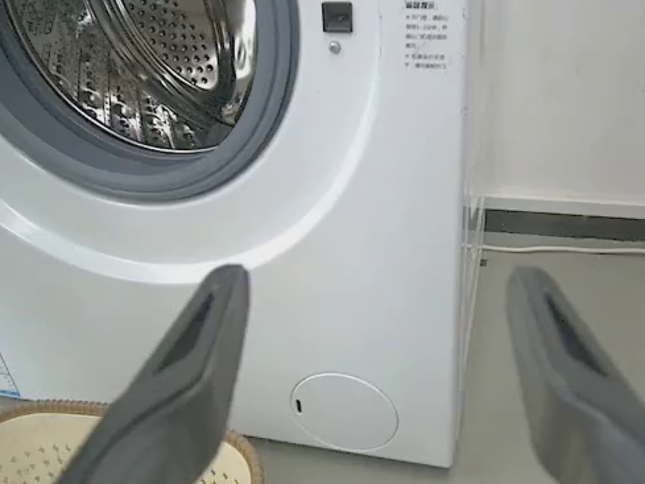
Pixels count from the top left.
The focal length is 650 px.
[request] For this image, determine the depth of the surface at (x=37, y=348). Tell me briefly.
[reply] Approximately 74.7 cm.
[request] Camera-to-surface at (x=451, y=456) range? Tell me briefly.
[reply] Maybe 65.9 cm.
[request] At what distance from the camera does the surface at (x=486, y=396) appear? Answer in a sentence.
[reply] That's 79.3 cm.
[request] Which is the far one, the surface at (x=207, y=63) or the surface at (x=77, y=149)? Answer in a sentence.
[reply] My answer is the surface at (x=207, y=63).
